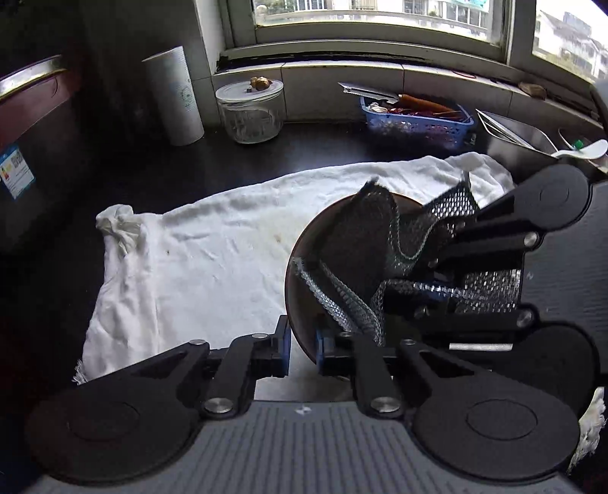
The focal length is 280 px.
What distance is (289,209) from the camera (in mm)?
303

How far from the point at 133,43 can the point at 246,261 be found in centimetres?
47.2

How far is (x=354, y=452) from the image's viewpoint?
1.76 inches

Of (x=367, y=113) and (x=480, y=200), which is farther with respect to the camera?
(x=367, y=113)

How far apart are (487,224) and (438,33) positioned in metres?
0.474

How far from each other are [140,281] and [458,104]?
518mm

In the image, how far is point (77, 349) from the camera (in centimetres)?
20.4

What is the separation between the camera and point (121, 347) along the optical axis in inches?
7.83

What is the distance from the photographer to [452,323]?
118 mm

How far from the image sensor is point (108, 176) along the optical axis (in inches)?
16.31

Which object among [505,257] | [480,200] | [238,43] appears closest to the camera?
[505,257]

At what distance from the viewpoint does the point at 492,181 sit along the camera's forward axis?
29.6 cm

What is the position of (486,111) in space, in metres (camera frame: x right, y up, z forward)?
(0.293, 0.225, 0.341)

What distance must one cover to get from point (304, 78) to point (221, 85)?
0.150m

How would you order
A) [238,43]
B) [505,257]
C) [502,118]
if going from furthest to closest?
1. [238,43]
2. [502,118]
3. [505,257]

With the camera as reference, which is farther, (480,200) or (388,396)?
(480,200)

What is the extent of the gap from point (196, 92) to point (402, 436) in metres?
0.551

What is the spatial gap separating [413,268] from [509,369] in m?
0.089

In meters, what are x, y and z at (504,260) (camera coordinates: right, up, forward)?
(0.098, -0.004, 0.113)

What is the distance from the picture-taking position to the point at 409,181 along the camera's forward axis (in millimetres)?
319

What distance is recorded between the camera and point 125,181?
1.293ft

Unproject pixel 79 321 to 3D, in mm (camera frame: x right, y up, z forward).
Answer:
(-235, -72, 225)

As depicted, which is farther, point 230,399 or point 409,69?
point 409,69
